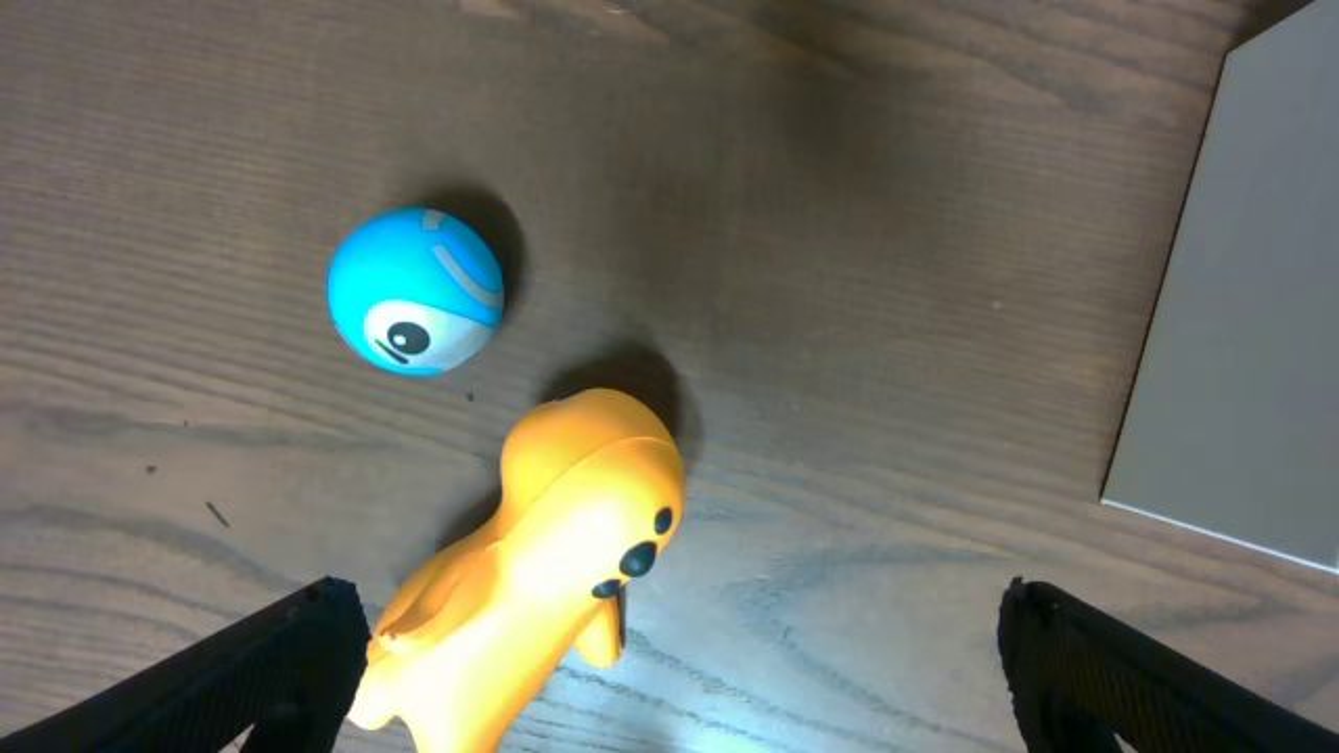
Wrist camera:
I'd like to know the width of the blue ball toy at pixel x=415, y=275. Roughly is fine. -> I'd estimate 5 cm.
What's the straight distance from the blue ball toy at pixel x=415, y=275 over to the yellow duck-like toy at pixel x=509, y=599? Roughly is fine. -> ~11 cm
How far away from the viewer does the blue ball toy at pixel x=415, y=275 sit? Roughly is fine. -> The camera is 22 cm from the blue ball toy at pixel x=415, y=275.
